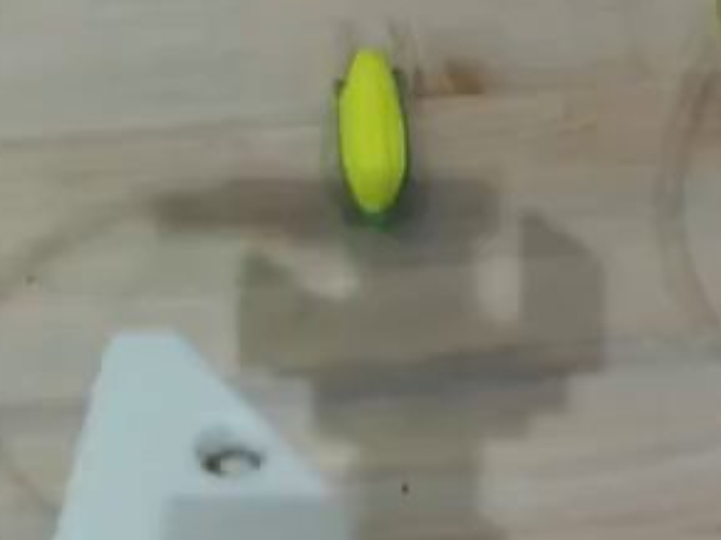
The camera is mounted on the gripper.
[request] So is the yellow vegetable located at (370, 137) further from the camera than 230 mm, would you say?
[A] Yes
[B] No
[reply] [A] Yes
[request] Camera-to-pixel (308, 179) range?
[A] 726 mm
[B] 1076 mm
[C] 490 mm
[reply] [C] 490 mm
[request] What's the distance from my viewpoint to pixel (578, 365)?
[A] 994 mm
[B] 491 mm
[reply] [B] 491 mm
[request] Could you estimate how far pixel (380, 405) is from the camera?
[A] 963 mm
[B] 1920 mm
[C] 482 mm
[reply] [C] 482 mm
